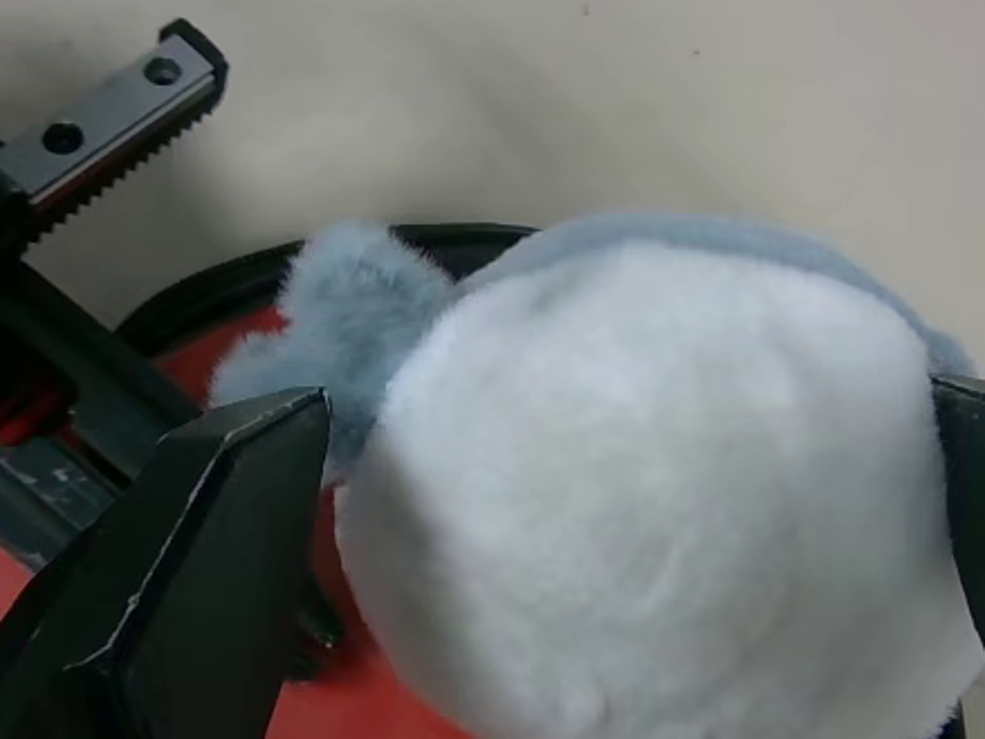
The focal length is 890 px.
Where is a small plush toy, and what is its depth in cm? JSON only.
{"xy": [642, 522], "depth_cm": 8.4}
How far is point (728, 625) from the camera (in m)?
0.084
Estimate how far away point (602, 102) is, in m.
0.219
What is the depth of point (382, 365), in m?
0.100
